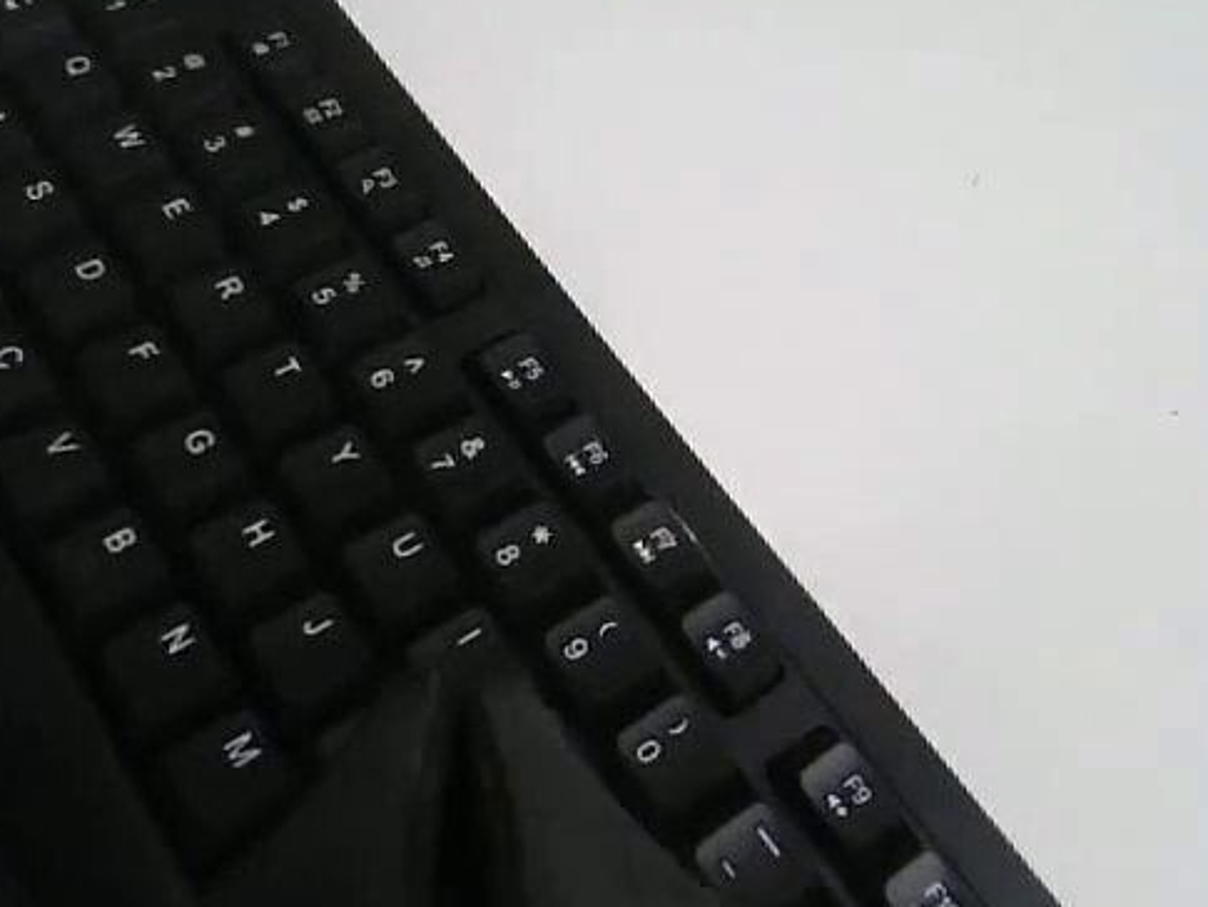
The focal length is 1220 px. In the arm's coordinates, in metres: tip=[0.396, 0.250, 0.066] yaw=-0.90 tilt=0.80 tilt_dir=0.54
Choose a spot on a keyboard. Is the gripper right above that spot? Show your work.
Keyboard: pixel (123, 404)
Spot straight below the gripper: (382, 892)
Error right in the picture ≈ -0.045 m
Error up in the picture ≈ 0.074 m
Picture right, in the arm's axes = (cos(yaw), sin(yaw)) = (cos(-0.90), sin(-0.90)) = (0.622, -0.783)
Picture up, in the arm's axes = (-sin(yaw), cos(yaw)) = (0.783, 0.622)
Move = error right × picture right + error up × picture up = -0.045 × (0.622, -0.783) + 0.074 × (0.783, 0.622) = (0.030, 0.081) m
Target = tip + move = (0.396, 0.250) + (0.030, 0.081) = (0.426, 0.331) m
Length of the move = √(0.030² + 0.081²) = 0.086 m
Lined up (within 0.02 m)? 0.086 ≥ 0.02, so no
